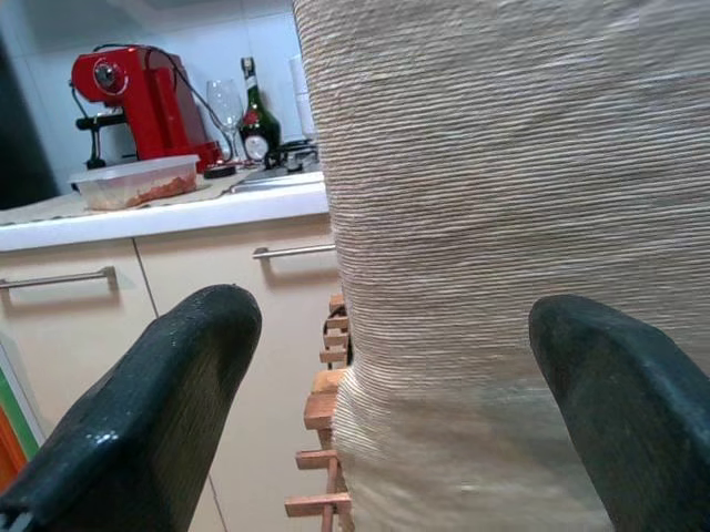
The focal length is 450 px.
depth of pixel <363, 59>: 142mm
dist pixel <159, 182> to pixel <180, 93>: 336mm
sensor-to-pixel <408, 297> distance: 171mm
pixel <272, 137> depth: 1027mm
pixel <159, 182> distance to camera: 750mm
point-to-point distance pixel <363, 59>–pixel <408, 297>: 84mm
